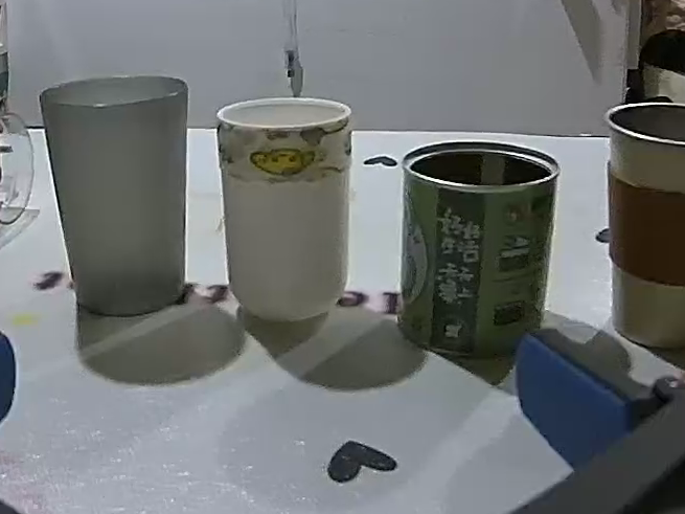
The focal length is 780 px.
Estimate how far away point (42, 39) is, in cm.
139.2
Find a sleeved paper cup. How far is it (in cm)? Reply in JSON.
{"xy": [680, 223], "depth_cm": 30.1}
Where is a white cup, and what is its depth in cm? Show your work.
Location: (286, 207)
Edge pixels: (283, 97), (283, 323)
Size in the image = 323 - 97 = 226 px
True size ≈ 11.0 cm
Distance = focal length * true size / size in the image = 780 * 11.0 / 226 = 38.0 cm
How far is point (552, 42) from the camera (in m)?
1.242
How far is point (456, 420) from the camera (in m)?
0.287
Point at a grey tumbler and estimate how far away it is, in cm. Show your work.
Location: (115, 197)
Edge pixels: (114, 76), (114, 316)
Size in the image = 316 - 76 = 240 px
True size ≈ 12.3 cm
Distance = focal length * true size / size in the image = 780 * 12.3 / 240 = 40.0 cm
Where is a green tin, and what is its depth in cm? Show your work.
Location: (479, 262)
Edge pixels: (403, 247), (549, 251)
Size in the image = sqrt((549 - 403)^2 + (251 - 247)^2) = 146 px
True size ≈ 6.6 cm
Distance = focal length * true size / size in the image = 780 * 6.6 / 146 = 35.3 cm
